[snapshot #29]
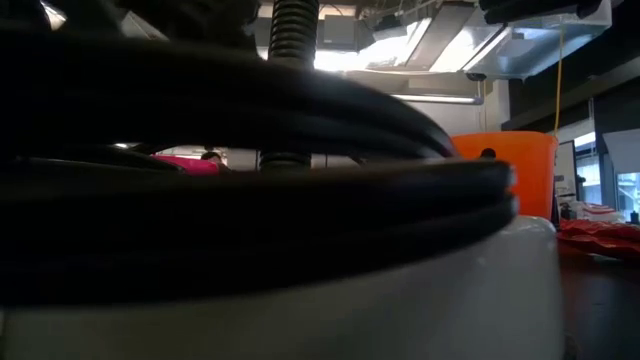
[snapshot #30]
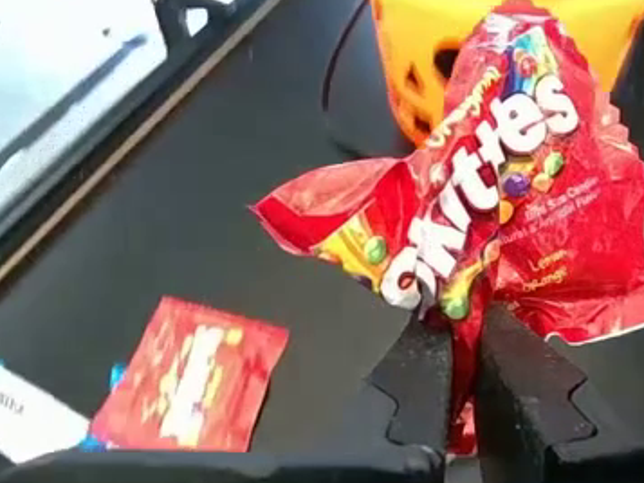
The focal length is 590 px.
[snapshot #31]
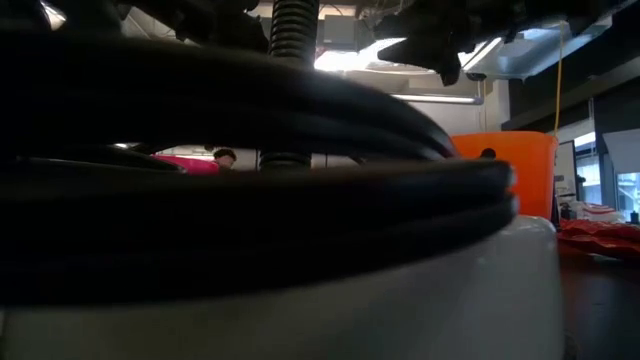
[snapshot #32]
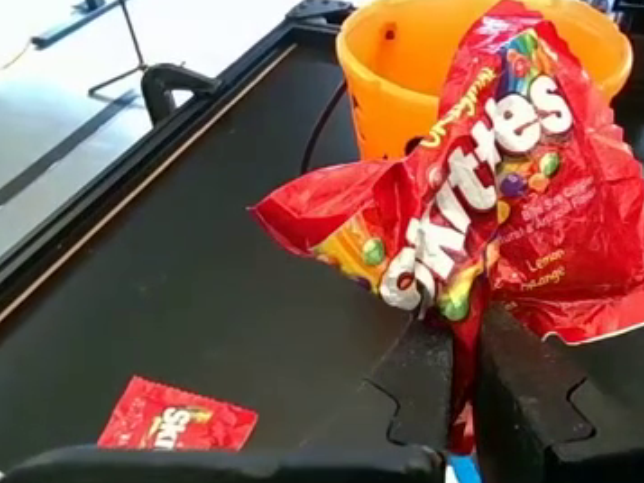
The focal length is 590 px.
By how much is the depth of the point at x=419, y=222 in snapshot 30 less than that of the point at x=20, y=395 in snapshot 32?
26.2 centimeters

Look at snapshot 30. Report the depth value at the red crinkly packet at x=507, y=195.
9.7 centimeters

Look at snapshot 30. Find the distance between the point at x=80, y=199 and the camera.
42.3 centimeters

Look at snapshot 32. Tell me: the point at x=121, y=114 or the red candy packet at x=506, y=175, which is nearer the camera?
The red candy packet at x=506, y=175

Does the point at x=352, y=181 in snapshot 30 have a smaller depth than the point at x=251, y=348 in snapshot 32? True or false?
True

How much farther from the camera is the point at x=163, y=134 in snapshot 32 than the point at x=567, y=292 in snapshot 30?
41.6 centimeters

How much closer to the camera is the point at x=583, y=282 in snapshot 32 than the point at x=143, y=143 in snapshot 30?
35.1 centimeters

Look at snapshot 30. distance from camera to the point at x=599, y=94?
10.4 centimeters

